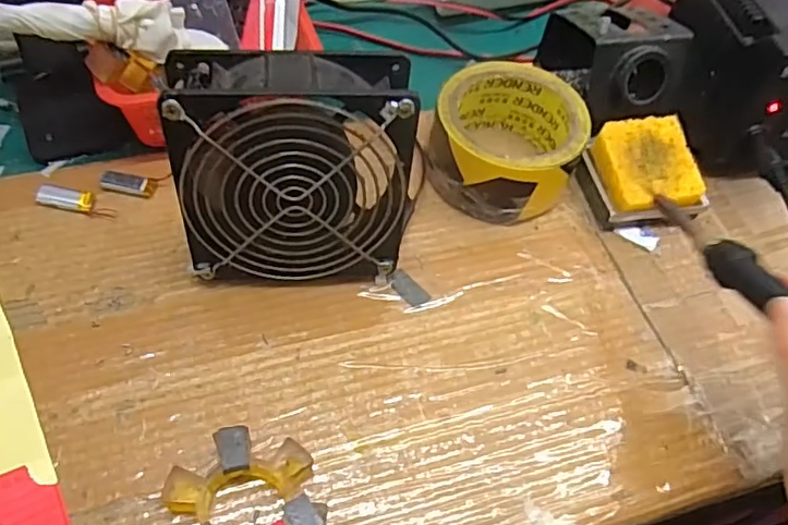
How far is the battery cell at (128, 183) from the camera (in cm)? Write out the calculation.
Edges: (99, 179), (156, 189)
True size ≈ 3.7 cm
Size in the image = √((156 - 99)² + (189 - 179)²) = 58 px
Focal length ≈ 610 px
Depth = focal length × true size / size in the image = 610 × 3.7 / 58 = 38.9 cm
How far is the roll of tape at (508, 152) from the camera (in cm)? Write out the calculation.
Edges: (429, 135), (591, 135)
True size ≈ 10.6 cm
Size in the image = 591 - 429 = 162 px
Depth = focal length × true size / size in the image = 610 × 10.6 / 162 = 39.9 cm
